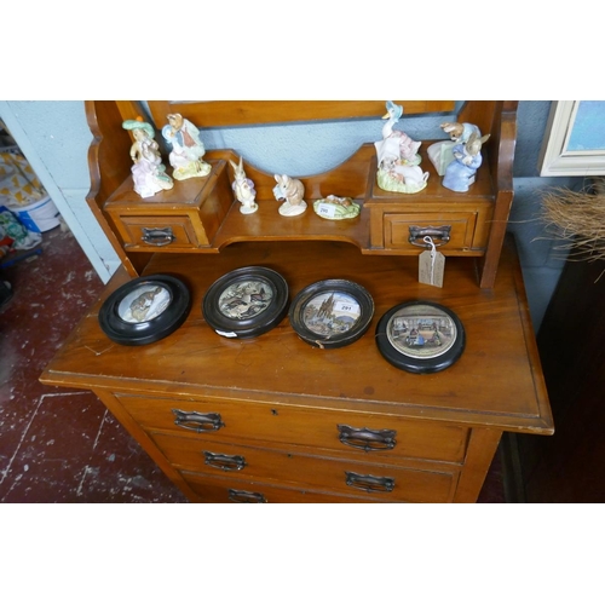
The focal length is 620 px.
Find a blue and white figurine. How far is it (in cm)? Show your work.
Pixel: (465, 159)
Edges: (455, 190), (474, 126)
Apparent size = √((474 - 455)² + (190 - 126)²) = 67 px
Physical size ≈ 11.4 cm
Distance = focal length · physical size / apparent size = 620 · 11.4 / 67 = 105.5 cm
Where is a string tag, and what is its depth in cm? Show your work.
Pixel: (431, 265)
Edges: (430, 236), (432, 284)
Apparent size = √((432 - 430)² + (284 - 236)²) = 48 px
Physical size ≈ 9.1 cm
Distance = focal length · physical size / apparent size = 620 · 9.1 / 48 = 117.5 cm
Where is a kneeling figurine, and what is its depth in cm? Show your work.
Pixel: (147, 160)
Edges: (137, 119), (154, 194)
Apparent size = √((154 - 137)² + (194 - 119)²) = 77 px
Physical size ≈ 14.8 cm
Distance = focal length · physical size / apparent size = 620 · 14.8 / 77 = 119.2 cm
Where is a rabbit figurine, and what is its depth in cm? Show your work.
Pixel: (243, 189)
Edges: (232, 161), (251, 213)
Apparent size = √((251 - 232)² + (213 - 161)²) = 55 px
Physical size ≈ 11.3 cm
Distance = focal length · physical size / apparent size = 620 · 11.3 / 55 = 127.4 cm
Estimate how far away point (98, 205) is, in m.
1.18
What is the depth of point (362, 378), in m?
1.08
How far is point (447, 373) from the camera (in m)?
1.07
